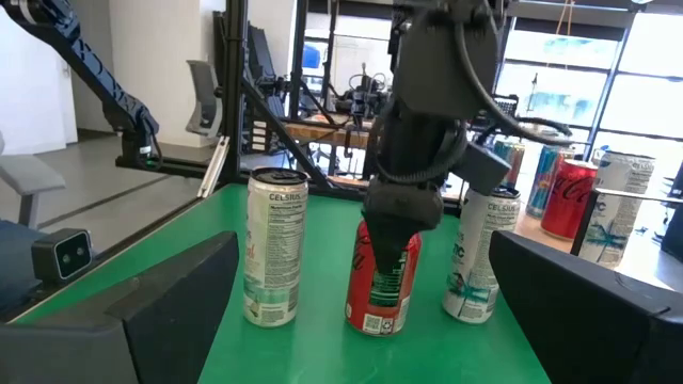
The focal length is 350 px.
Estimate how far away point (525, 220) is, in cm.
63.1
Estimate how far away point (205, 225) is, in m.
0.602
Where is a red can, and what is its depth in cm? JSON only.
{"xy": [378, 298], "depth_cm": 35.1}
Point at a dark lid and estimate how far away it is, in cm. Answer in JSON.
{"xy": [279, 176], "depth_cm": 33.3}
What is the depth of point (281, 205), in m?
0.319
